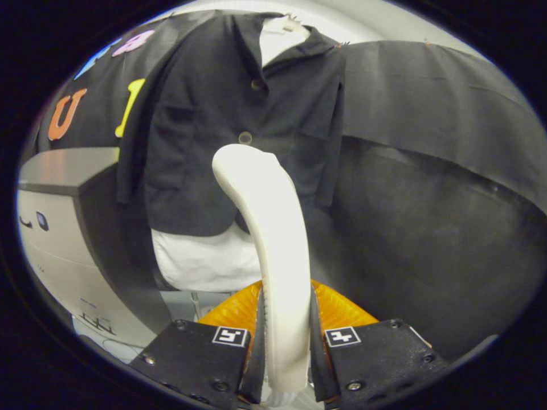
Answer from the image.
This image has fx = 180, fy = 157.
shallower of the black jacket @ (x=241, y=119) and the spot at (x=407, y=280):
the black jacket @ (x=241, y=119)
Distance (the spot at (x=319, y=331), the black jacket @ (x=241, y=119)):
10 in
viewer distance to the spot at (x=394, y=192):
15 in
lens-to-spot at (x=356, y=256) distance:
18 in
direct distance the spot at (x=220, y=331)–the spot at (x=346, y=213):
19 in
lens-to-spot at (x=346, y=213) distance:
19 in
